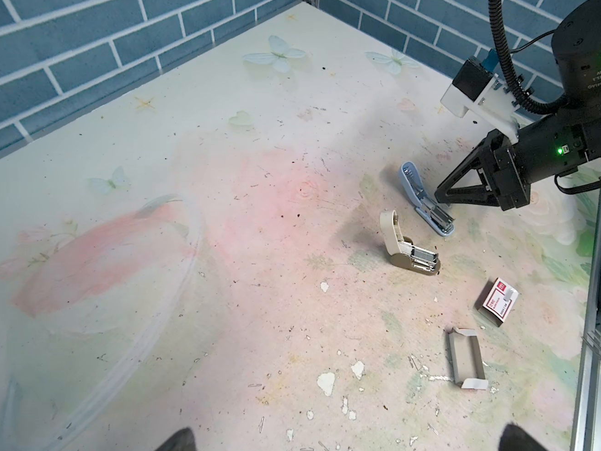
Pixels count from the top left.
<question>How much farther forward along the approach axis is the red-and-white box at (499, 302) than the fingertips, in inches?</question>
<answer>9.9 inches</answer>
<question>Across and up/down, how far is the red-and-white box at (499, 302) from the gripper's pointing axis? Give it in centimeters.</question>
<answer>19.2 centimeters right, then 12.3 centimeters down</answer>
